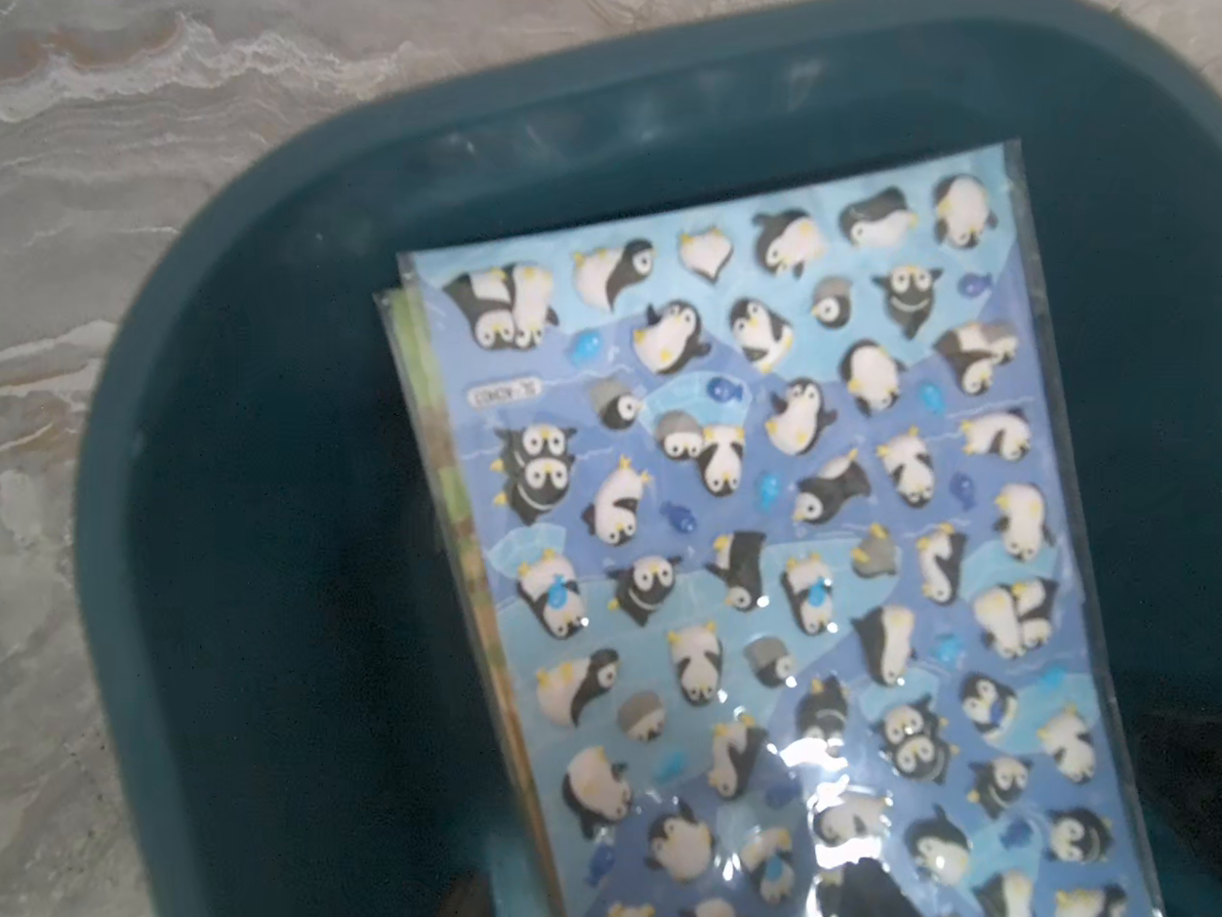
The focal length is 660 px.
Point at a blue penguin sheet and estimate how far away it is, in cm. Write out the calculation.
Location: (731, 401)
Opposite edges: (503, 731), (1089, 613)
Size in the image = sqrt((1089 - 503)^2 + (731 - 613)^2) = 598 px
Actual size: about 9.7 cm
Distance = focal length * actual size / size in the image = 660 * 9.7 / 598 = 10.7 cm
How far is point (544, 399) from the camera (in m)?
0.101
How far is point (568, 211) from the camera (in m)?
0.101
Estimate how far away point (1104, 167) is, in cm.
10.4
